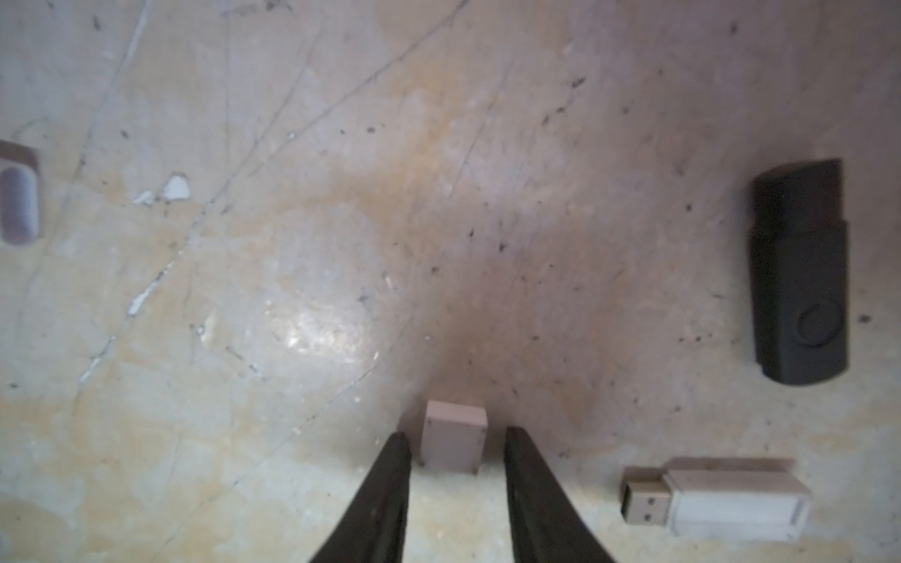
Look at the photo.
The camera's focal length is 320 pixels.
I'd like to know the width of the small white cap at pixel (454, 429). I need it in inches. ~0.7 inches
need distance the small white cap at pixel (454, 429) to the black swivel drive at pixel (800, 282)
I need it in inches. ~3.8 inches
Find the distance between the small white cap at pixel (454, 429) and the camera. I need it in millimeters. ~90 millimeters
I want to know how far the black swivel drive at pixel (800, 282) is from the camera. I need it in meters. ~0.079 meters
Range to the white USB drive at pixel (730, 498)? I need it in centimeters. ~9.6 centimeters
